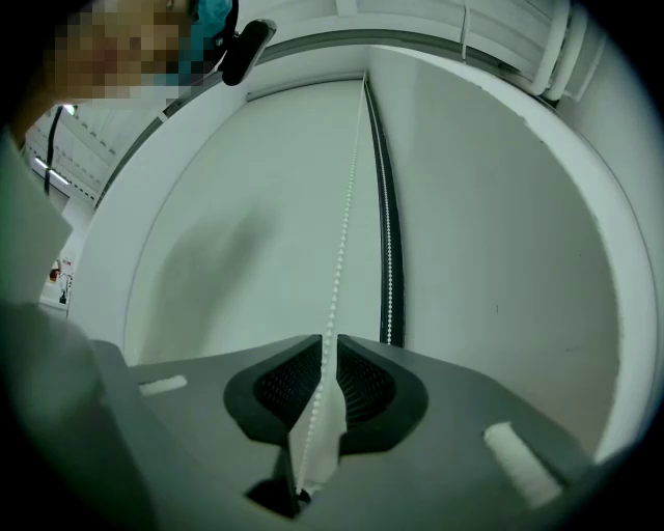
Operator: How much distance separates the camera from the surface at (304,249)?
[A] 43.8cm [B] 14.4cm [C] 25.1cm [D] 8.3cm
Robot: C
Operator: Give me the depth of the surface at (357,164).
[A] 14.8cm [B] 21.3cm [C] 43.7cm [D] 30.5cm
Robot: D
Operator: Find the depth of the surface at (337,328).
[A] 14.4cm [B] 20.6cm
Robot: B
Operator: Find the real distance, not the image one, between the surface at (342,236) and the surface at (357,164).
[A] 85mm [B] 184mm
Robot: B
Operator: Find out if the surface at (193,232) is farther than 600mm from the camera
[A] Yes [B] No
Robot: B
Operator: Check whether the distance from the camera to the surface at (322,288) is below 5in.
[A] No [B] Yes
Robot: A
